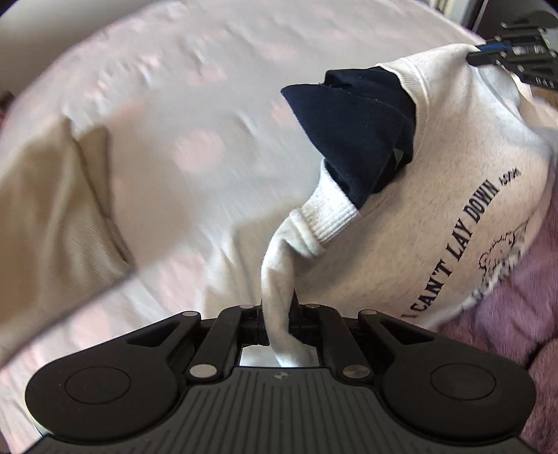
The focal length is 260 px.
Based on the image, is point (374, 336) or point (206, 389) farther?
point (374, 336)

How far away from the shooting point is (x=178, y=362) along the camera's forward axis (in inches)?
2.59

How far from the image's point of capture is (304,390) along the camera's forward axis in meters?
0.05

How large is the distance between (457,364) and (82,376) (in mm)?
99

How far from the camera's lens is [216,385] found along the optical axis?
52mm

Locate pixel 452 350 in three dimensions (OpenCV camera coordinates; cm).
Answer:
(5.0, 3.4, 5.8)

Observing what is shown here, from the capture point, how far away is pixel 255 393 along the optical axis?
5.0cm

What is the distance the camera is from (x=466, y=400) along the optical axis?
3.8 centimetres

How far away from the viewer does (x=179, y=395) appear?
48mm

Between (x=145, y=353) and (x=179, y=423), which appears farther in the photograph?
(x=145, y=353)

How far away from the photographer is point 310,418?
0.141ft

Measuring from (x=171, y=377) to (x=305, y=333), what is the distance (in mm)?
60

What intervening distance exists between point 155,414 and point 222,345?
0.03 meters

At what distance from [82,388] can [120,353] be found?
0.058ft

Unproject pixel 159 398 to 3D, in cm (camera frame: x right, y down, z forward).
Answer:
(-2.7, 3.7, 4.4)

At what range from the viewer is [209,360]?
2.45 inches
